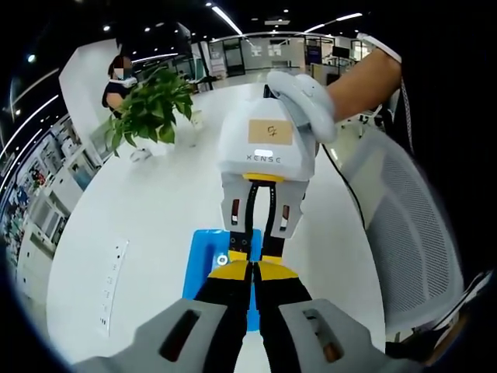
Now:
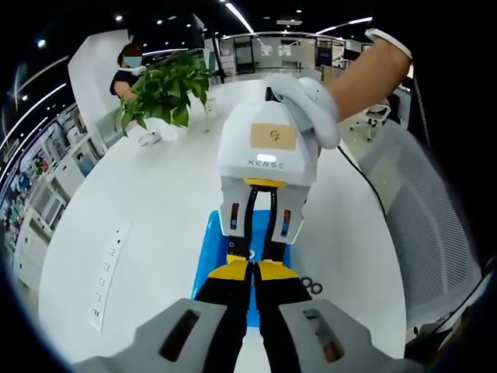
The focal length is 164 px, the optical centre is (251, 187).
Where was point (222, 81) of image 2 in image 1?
[211, 88]
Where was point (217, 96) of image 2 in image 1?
[203, 108]
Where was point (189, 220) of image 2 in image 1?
[179, 236]
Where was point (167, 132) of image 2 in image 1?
[156, 148]
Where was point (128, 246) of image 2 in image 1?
[127, 262]
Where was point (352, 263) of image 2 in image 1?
[327, 274]
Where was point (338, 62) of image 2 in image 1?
[328, 59]
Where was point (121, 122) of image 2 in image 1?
[112, 143]
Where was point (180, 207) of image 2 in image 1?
[170, 224]
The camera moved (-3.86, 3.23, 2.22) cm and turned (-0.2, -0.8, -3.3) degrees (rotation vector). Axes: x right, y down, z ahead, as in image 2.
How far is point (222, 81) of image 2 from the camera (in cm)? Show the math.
In image 1: (211, 88)
Lens distortion: too large to triangulate
Depth by eye: about 151.9 cm
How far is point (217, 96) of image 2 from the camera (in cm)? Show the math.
In image 1: (203, 108)
Lens distortion: too large to triangulate
Depth by eye: about 100.3 cm
